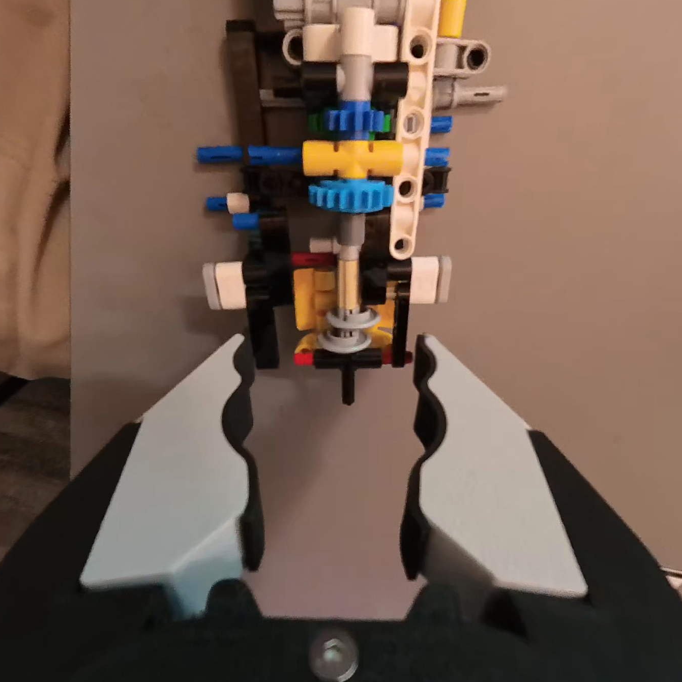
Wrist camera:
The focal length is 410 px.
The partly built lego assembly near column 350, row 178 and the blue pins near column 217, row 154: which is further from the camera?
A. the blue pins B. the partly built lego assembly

A

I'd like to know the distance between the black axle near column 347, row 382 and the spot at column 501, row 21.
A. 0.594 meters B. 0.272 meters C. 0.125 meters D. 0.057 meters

C

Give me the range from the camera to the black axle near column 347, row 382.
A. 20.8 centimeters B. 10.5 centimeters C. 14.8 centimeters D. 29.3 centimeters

C

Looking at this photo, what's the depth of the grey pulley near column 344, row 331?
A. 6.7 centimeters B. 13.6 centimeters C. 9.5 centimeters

B

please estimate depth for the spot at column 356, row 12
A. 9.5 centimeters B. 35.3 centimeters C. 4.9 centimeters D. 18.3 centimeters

A

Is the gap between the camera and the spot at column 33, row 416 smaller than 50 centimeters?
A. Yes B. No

B

